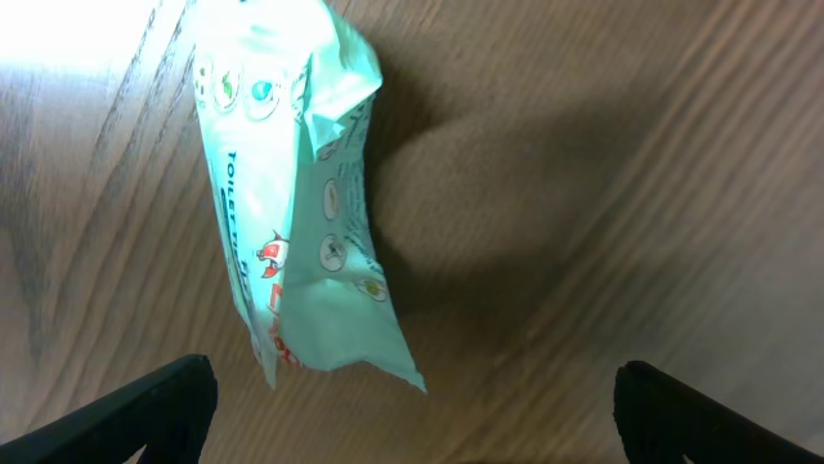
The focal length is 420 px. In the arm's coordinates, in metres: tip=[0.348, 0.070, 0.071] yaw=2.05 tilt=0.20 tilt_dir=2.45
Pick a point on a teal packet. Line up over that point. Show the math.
Teal packet: pixel (287, 71)
Going straight down, the gripper lands at: (384, 275)
Error right in the image ~ -0.024 m
Error up in the image ~ 0.066 m
Image right, in the arm's axes = (cos(yaw), sin(yaw)) = (cos(2.05), sin(2.05)) = (-0.461, 0.887)
Image up, in the arm's axes = (-sin(yaw), cos(yaw)) = (-0.887, -0.461)
Move = error right * image right + error up * image up = -0.024 * (-0.461, 0.887) + 0.066 * (-0.887, -0.461) = (-0.047, -0.052) m
Target = tip + move = (0.348, 0.070) + (-0.047, -0.052) = (0.301, 0.018) m
Distance to move = sqrt((-0.047)**2 + (-0.052)**2) = 0.070 m
Lined up before moving (within 0.02 m)? 0.070 >= 0.02, so no
